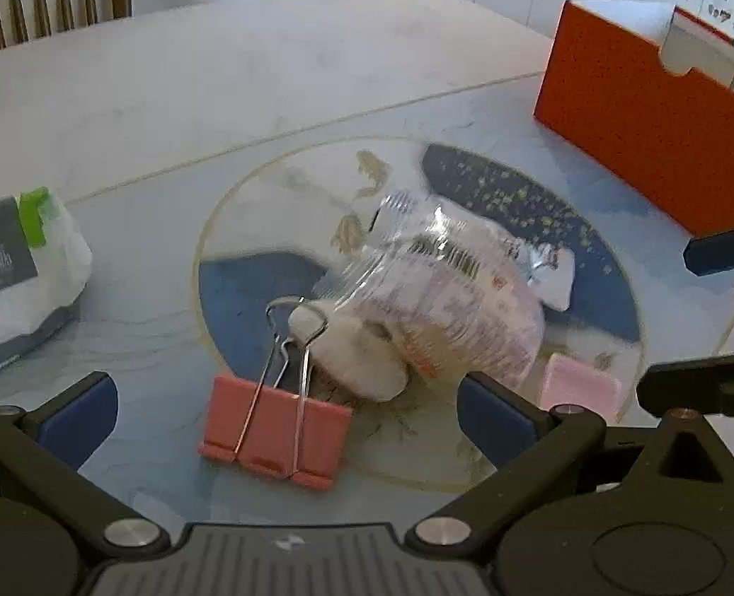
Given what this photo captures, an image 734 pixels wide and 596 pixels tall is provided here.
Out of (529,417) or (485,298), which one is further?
(485,298)

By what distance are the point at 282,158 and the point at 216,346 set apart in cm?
15.1

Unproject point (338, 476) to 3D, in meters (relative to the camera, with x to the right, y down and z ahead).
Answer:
(-0.009, 0.068, 0.193)

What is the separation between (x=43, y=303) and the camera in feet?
0.671

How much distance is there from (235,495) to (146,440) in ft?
0.136

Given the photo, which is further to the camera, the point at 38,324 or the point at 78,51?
the point at 78,51

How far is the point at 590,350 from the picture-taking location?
0.834 feet

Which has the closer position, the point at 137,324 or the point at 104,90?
the point at 137,324

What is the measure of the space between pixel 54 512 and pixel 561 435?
0.273ft

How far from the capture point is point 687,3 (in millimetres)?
1476

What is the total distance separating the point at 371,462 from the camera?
199 mm

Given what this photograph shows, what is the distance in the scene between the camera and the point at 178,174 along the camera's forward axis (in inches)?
11.79

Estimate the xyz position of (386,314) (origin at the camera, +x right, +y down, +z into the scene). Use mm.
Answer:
(6, 6, 178)

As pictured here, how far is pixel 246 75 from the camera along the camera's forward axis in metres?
0.397

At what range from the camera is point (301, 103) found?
1.231 ft

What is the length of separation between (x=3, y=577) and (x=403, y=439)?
0.175m

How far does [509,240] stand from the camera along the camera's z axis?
27.6 cm

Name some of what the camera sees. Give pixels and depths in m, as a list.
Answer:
- red box [661, 126]: 0.328 m
- worktop [151, 110]: 0.346 m
- binder clip [276, 432]: 0.183 m
